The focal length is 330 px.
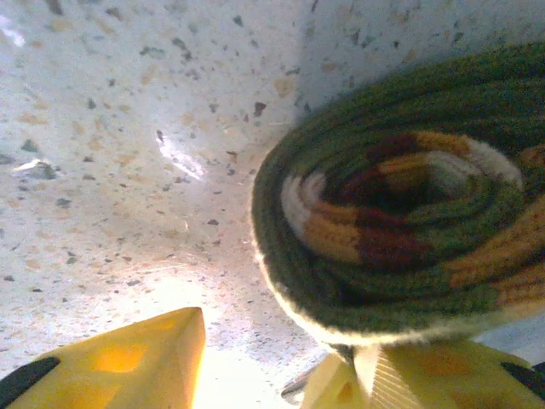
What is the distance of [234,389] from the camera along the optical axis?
22.1 centimetres

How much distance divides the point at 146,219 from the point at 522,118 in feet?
0.29

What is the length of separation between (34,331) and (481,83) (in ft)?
0.48

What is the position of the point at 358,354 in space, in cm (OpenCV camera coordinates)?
(2.3, 4.0, 8.8)

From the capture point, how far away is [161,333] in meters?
0.07

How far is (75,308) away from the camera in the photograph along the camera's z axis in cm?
10.5

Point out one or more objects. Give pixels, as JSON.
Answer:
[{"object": "olive-green sock", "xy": [382, 238]}]

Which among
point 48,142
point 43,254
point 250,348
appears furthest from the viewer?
point 250,348

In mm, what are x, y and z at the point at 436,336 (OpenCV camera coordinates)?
(33, 27, 67)

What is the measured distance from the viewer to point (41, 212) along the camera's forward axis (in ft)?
0.24

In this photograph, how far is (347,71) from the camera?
0.07m

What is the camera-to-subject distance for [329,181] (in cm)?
7.3

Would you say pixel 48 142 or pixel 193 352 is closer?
pixel 48 142

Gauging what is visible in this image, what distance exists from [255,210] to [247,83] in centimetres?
2.7

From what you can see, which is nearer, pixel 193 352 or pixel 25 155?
pixel 25 155

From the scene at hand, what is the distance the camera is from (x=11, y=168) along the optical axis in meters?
0.06

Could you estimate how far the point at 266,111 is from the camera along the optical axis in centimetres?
6.9

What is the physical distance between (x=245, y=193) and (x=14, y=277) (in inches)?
2.59
